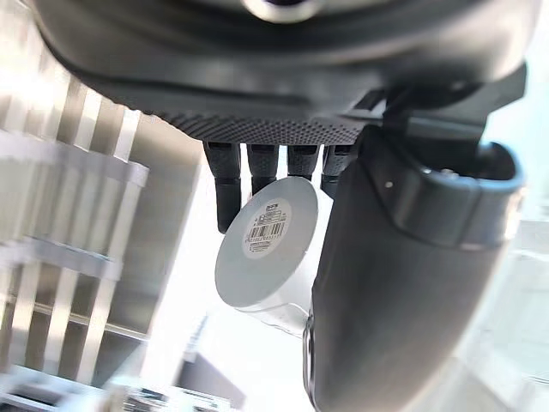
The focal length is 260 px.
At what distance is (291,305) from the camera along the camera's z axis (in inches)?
4.00

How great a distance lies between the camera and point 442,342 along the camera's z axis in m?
0.057

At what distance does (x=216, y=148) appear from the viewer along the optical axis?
0.121 m

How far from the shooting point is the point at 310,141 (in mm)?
99

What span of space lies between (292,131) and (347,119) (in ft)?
0.090

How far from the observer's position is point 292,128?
3.35 inches

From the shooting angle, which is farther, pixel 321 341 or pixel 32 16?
pixel 32 16

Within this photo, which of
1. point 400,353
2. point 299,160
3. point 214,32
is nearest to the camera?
point 214,32

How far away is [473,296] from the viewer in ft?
0.170

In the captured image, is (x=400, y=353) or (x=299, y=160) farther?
(x=299, y=160)

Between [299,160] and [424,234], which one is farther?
[299,160]

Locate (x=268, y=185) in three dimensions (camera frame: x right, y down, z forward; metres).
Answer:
(-0.011, -0.018, 0.143)

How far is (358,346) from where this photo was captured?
0.203ft

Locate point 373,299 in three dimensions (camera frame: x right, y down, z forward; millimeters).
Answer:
(19, 18, 55)

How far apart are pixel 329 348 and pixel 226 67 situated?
6.8cm

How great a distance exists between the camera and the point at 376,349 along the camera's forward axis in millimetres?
61

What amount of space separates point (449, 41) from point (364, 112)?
17mm

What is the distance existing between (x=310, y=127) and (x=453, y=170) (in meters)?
0.049

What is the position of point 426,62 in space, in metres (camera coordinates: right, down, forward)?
(0.022, -0.025, 0.041)

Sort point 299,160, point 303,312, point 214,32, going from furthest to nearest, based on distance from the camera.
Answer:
point 299,160
point 303,312
point 214,32

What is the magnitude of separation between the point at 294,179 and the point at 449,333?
94 mm

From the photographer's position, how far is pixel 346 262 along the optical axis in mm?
58

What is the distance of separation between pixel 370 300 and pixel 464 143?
0.036 m
